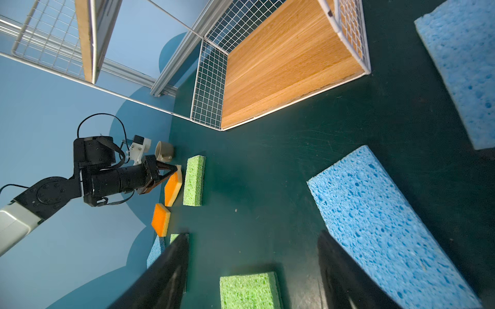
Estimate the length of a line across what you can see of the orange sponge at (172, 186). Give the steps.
Actual size ~ 14.2 cm
Edge pixels: (164, 205), (181, 168)
Apparent size = sqrt((181 - 164)**2 + (205 - 168)**2) = 41 px
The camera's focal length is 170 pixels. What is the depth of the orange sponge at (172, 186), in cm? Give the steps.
Distance = focal length * actual size / apparent size = 170 * 14.2 / 41 = 58.9 cm
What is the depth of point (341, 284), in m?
0.07
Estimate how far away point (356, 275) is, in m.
0.07
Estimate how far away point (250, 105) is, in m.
0.33
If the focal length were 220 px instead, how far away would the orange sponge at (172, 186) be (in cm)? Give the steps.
Distance = focal length * actual size / apparent size = 220 * 14.2 / 41 = 76.2 cm
